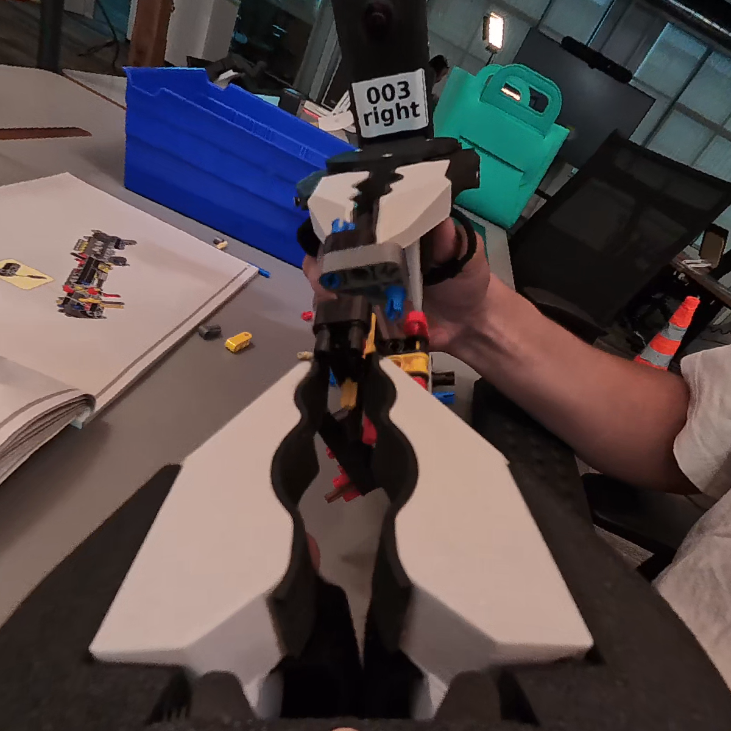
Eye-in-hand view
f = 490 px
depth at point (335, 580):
23.4 cm
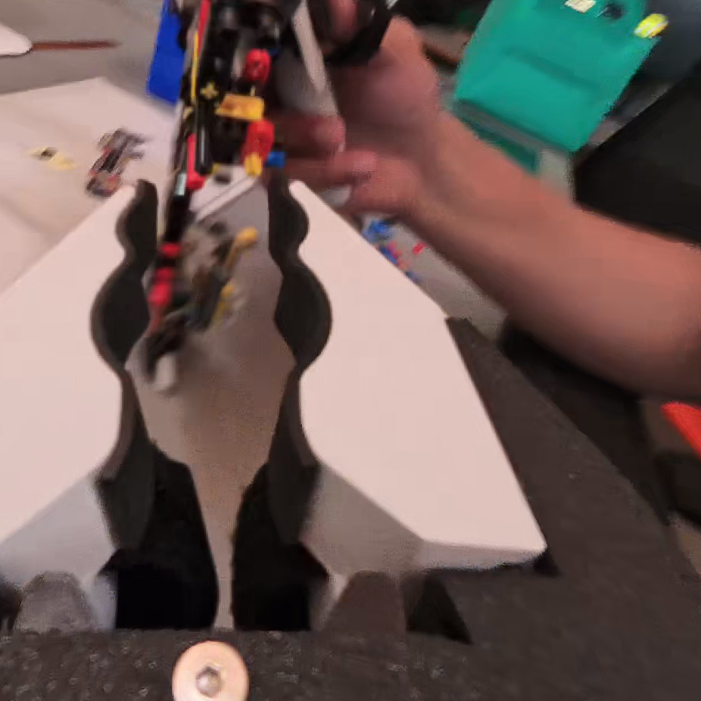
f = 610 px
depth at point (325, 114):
26.2 cm
